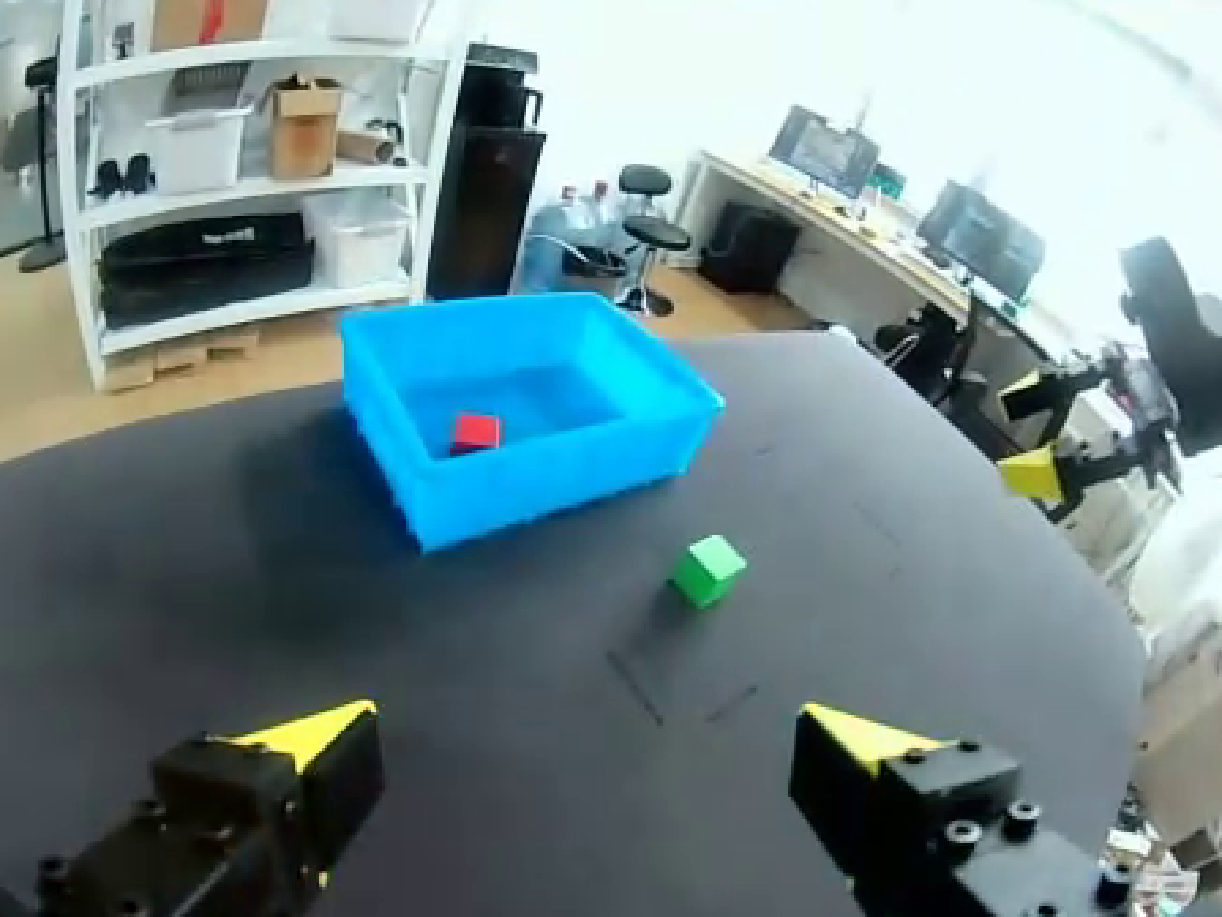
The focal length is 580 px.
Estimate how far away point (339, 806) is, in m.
0.086
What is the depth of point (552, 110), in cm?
188.8
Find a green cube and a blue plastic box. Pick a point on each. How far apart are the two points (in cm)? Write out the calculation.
Green cube: pixel (707, 571), depth ≈ 33.6 cm
Blue plastic box: pixel (642, 394), depth ≈ 45.0 cm
Gap in the image plane ≈ 13.0 cm
Depth gap = 45.0 − 33.6 = 11.4 cm
Distance = √(gap in the image plane² + depth gap²) = √(13.0² + 11.4²) = 17.3 cm
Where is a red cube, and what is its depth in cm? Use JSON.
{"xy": [478, 429], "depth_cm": 36.0}
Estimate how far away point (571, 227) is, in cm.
204.4
